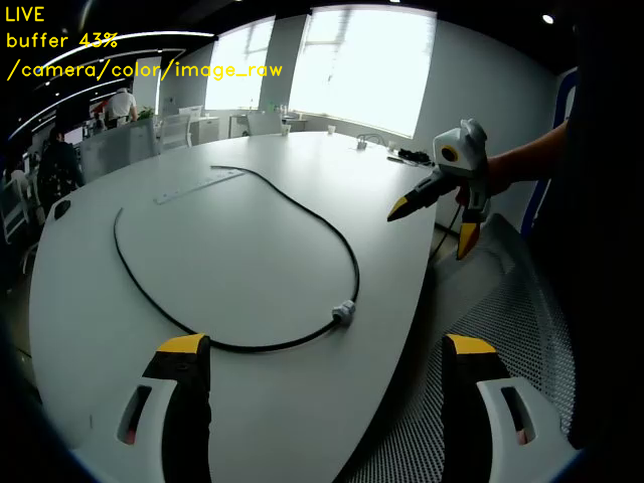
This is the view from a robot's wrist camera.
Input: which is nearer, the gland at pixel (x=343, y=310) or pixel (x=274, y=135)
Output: gland at pixel (x=343, y=310)
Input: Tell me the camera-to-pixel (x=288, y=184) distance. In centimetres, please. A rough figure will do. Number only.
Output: 59
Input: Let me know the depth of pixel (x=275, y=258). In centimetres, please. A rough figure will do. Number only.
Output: 33
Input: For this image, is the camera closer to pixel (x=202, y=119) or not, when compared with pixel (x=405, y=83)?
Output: No.
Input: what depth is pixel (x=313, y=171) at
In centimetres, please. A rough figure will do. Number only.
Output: 74
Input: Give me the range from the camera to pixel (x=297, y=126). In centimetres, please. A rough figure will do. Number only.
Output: 268
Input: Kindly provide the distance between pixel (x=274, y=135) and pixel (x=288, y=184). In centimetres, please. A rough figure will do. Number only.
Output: 100
